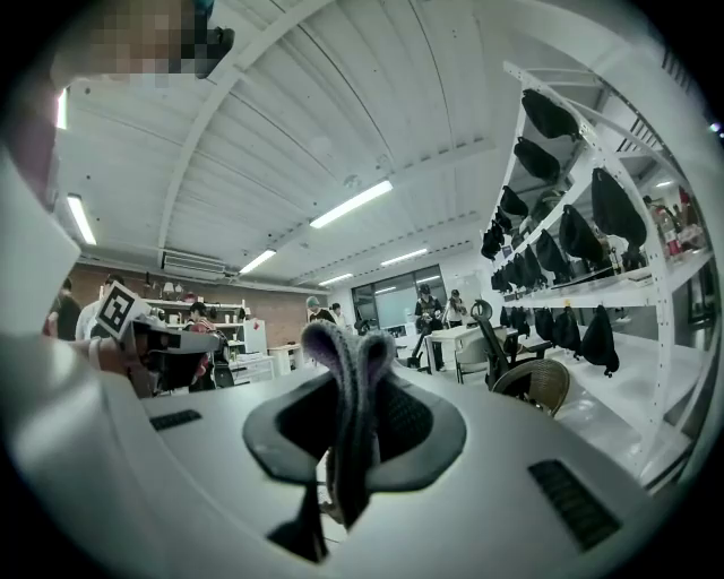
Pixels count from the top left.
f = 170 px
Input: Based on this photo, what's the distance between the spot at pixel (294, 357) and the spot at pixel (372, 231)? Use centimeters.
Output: 448.0 centimeters
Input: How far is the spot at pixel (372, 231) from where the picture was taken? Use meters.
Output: 3.451 meters
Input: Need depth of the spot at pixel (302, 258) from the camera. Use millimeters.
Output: 4115 millimeters
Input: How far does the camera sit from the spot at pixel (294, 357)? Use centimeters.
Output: 499.0 centimeters
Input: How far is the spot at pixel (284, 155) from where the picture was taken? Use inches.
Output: 58.3 inches
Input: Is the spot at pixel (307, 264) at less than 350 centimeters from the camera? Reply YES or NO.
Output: NO
